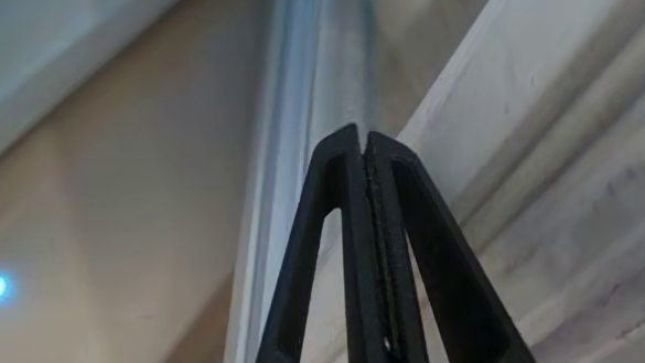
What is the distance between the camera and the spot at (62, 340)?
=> 30.8 cm
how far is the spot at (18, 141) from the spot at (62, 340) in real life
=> 10.6 cm
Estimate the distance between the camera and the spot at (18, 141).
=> 35.1 cm
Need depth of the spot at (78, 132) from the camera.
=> 36.5 cm
